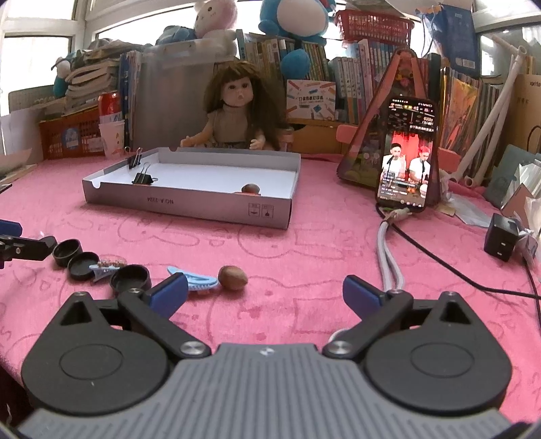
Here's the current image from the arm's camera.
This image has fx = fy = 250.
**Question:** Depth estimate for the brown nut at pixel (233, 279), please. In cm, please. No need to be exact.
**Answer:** 17 cm

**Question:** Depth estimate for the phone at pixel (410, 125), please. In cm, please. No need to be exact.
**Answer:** 30 cm

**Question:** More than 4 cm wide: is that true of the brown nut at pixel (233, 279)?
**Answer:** Nope

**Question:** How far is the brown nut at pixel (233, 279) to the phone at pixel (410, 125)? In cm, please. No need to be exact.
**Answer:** 31 cm

